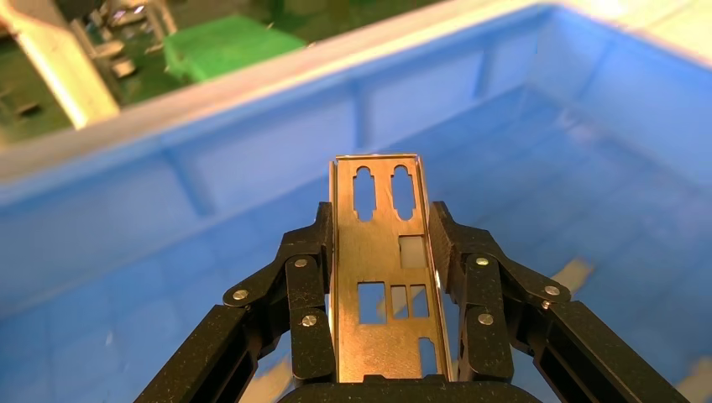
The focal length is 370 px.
- What distance is the tray near (588, 168) from the camera at? (in inches) Leave out the unit.
= 14.1
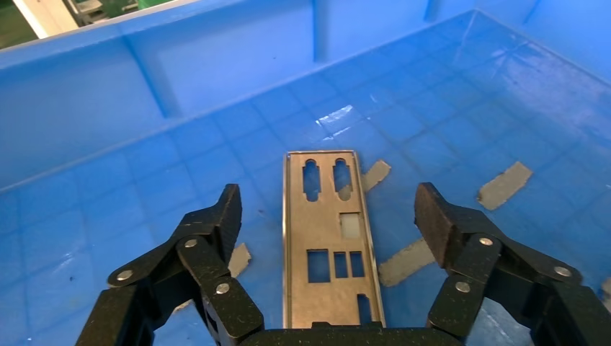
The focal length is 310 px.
- What distance is the plate near (328, 217) from the camera at? (in inches) Leave out the unit.
= 9.2
